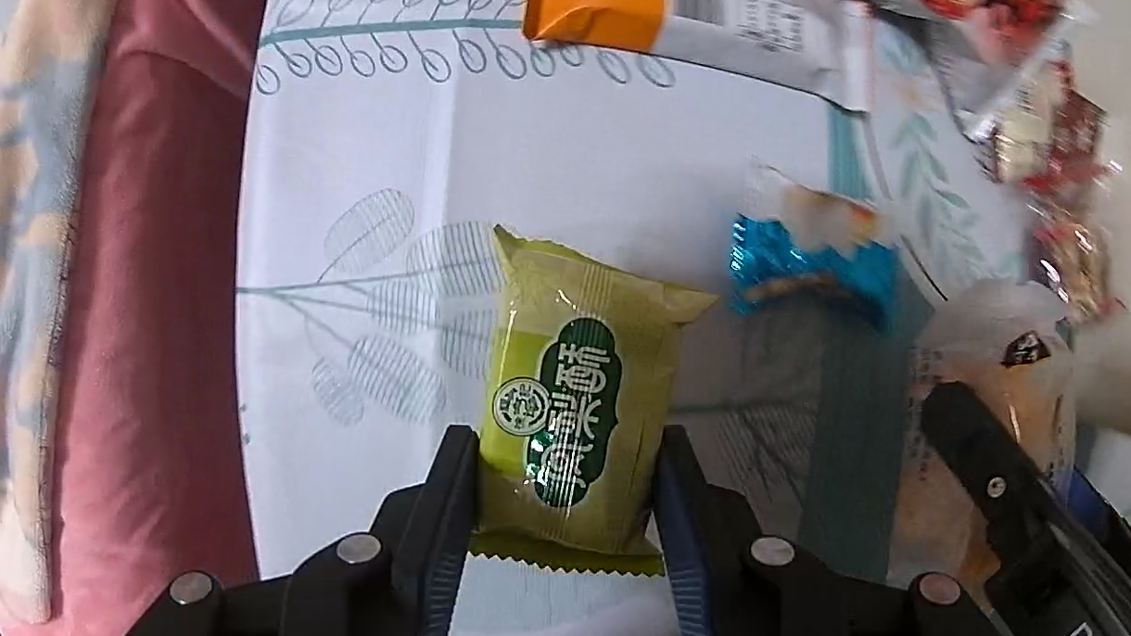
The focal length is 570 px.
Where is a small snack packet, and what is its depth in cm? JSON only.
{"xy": [588, 334], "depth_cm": 10.7}
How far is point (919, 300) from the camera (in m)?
0.199
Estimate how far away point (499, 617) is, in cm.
18.6
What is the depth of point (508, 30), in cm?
17.9
